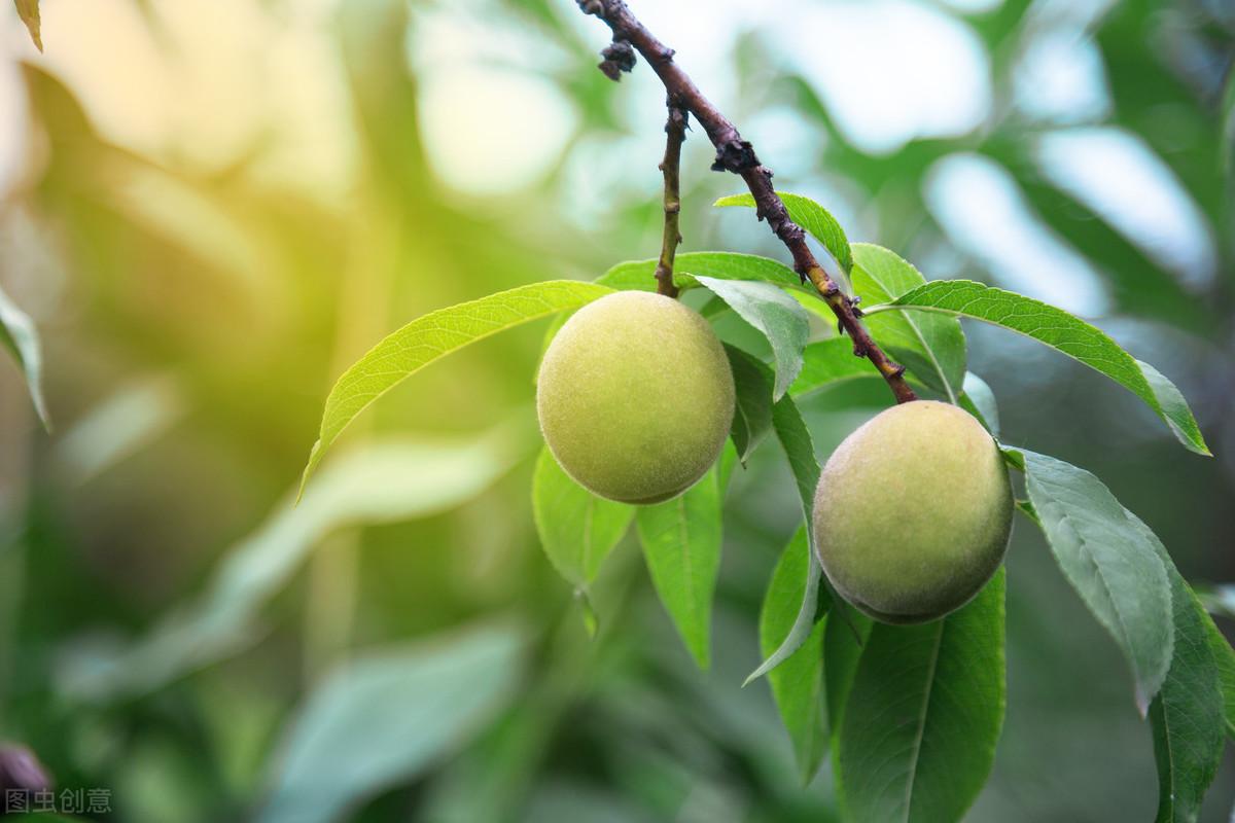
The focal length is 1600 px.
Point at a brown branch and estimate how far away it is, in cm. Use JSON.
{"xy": [671, 197], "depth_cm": 38.2}
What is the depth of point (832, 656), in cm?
41.8
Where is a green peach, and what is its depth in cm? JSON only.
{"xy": [913, 512], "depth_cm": 36.1}
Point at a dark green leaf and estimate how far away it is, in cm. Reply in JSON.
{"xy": [1060, 340], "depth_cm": 36.1}
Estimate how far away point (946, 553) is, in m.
0.357
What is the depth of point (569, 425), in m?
0.379
